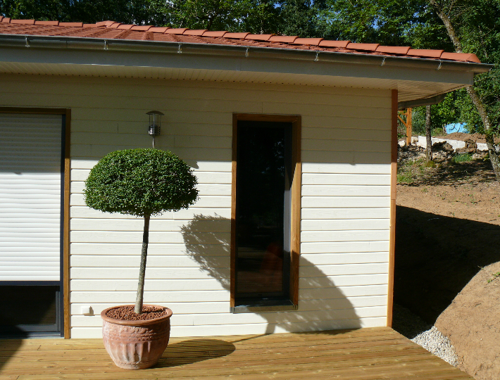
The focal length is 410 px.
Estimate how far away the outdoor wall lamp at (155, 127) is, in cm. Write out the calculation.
Opposite edges: (150, 110), (153, 148)
True span: about 34.6 cm
Span in the image = sqrt((153 - 150)^2 + (148 - 110)^2) = 38 px
Depth = focal length * true span / span in the image = 410 * 34.6 / 38 = 373.3 cm
